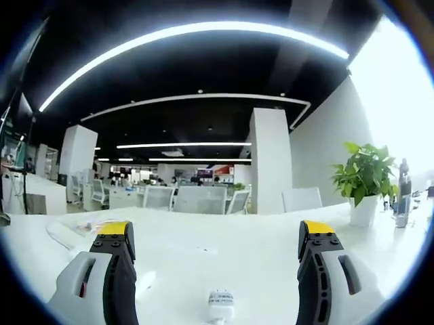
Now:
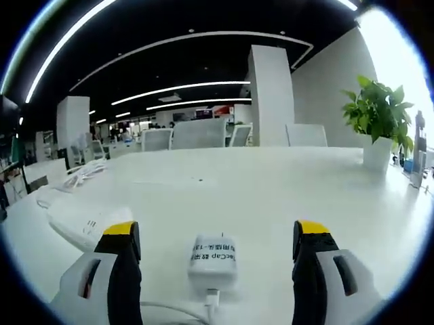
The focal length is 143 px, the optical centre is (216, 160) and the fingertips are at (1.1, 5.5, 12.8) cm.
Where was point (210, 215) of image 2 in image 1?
[215, 277]
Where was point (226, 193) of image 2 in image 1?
[227, 261]
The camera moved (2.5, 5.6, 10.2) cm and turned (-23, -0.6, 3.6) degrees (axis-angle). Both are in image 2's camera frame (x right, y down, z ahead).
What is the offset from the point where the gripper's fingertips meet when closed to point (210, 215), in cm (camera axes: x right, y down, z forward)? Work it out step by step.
In image 1: (215, 277)
Lens distortion: too large to triangulate
Depth by eye ≈ 22.8 cm
Right of the camera ≈ -0.9 cm
Down from the camera ≈ 9.2 cm
From the fingertips = (right, down, depth) - fingertips = (-0.9, 9.2, 22.8) - (1.1, 5.5, 12.8) = (-2.0, 3.7, 10.0) cm
Would closing now pinch that exact spot? no
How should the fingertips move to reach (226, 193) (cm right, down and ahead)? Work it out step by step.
In image 1: (227, 261)
Lens distortion: too large to triangulate
Depth by eye ≈ 30.6 cm
Right of the camera ≈ 2.3 cm
Down from the camera ≈ 7.2 cm
From the fingertips = (right, down, depth) - fingertips = (2.3, 7.2, 30.6) - (1.1, 5.5, 12.8) = (1.2, 1.7, 17.8) cm
Would closing now pinch that exact spot? no
